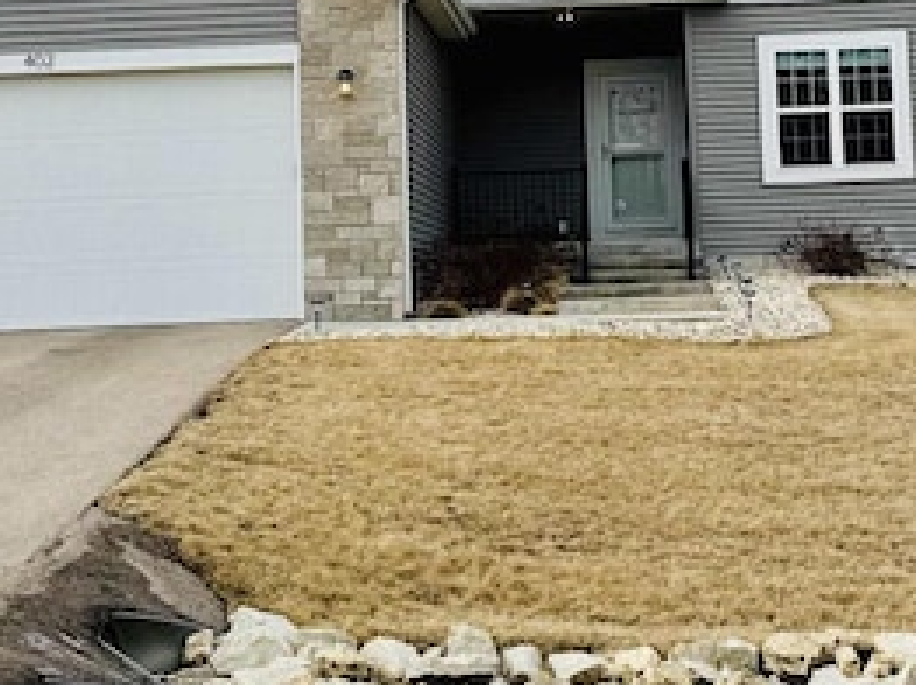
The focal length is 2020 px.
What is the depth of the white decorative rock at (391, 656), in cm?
927.3
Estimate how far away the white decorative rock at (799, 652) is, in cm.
953.1
